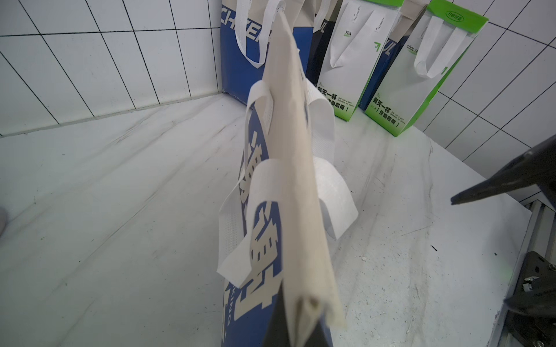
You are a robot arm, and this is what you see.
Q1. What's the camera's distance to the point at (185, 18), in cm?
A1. ~42 centimeters

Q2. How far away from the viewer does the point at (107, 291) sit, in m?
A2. ~0.23 meters

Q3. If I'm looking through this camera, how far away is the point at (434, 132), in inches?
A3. ~25 inches

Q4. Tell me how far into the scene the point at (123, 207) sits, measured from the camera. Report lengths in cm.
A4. ~30 centimeters

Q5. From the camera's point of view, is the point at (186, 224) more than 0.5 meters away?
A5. no

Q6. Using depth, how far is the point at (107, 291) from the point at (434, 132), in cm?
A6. ~83 centimeters

